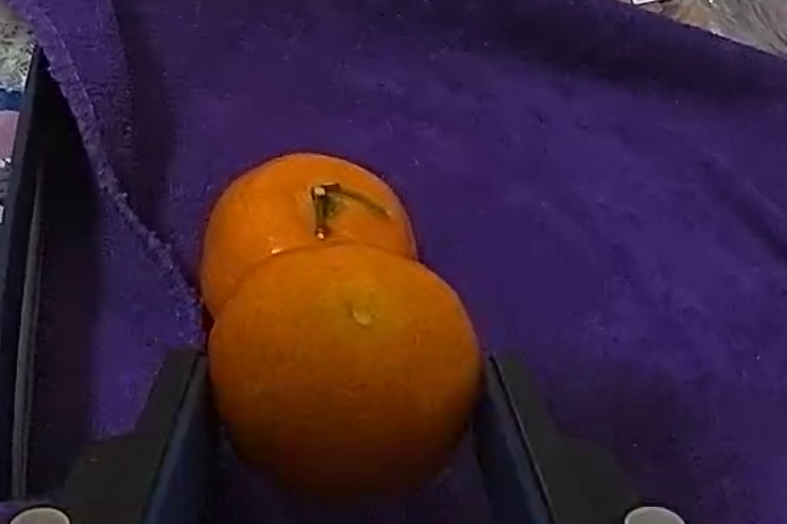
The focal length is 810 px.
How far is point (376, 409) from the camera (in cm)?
10.3
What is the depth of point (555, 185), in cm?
23.8
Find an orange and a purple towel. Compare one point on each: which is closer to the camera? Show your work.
Orange: at (346, 360), depth ≈ 10.4 cm
Purple towel: at (639, 199), depth ≈ 25.0 cm
Depths: 10.4 < 25.0
Closer to the camera: orange
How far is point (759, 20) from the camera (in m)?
0.353
